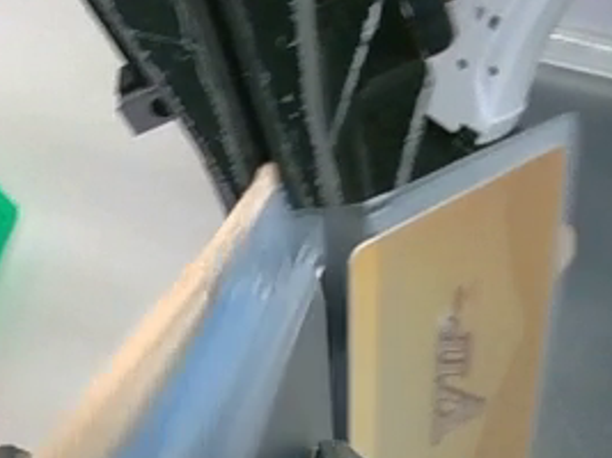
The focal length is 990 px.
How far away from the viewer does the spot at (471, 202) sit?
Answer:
~18.0 cm.
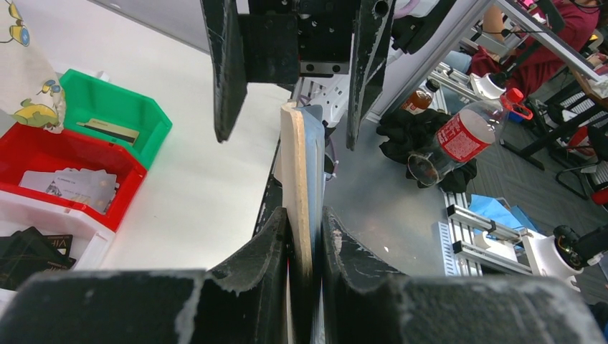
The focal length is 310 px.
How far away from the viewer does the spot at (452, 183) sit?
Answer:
~90.0 cm.
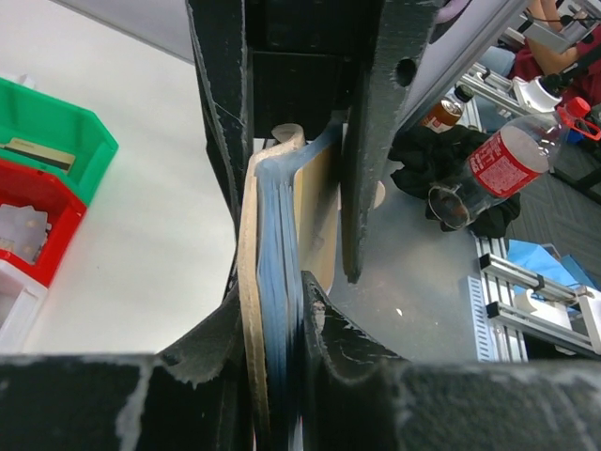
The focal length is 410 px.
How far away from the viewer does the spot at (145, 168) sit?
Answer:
~63.1 cm.
